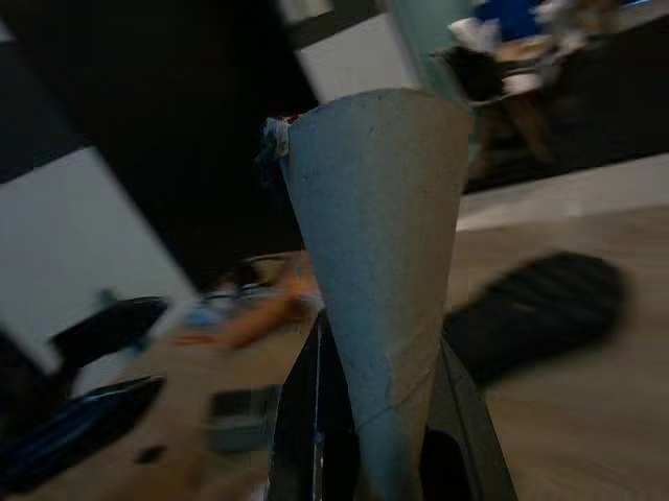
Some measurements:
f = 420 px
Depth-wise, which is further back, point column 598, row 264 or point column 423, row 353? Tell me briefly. Point column 598, row 264, by depth.
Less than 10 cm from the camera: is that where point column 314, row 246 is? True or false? true
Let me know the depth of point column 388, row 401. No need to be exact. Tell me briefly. 6 cm, roughly.
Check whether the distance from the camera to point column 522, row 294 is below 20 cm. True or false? false
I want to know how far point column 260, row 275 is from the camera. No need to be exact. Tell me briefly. Maybe 77 cm.
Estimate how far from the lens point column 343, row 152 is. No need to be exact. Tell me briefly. That's 6 cm.
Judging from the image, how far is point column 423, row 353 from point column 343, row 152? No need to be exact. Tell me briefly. It comes to 3 cm.
